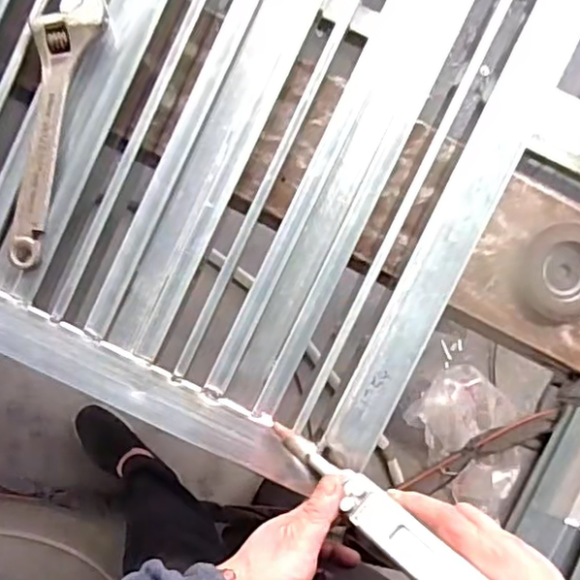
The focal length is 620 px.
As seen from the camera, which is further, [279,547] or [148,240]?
[148,240]

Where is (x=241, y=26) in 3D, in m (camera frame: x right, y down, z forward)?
(-0.047, -0.226, 0.633)

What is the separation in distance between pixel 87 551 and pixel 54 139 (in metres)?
1.053

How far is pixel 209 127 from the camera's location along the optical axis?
2.000 ft

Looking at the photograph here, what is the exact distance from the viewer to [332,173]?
0.614 metres

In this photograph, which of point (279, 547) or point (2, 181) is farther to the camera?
point (2, 181)

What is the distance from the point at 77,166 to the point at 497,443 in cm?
111.0

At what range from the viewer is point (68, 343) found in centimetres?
55.8

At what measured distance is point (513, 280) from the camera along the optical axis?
667mm

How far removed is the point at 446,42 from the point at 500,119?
87 millimetres

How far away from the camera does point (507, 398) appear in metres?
1.374

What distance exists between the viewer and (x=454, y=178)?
0.628 meters

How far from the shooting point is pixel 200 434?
22.08 inches

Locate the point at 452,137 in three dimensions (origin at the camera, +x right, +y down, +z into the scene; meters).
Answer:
(0.158, -0.140, 0.680)

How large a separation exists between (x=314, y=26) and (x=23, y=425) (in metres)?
1.032

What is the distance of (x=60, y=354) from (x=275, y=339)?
0.651 feet

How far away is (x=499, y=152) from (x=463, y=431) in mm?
835

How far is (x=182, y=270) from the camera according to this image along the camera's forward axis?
0.581 meters

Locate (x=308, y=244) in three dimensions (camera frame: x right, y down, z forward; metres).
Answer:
(0.015, -0.034, 0.600)

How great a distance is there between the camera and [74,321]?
59.0cm
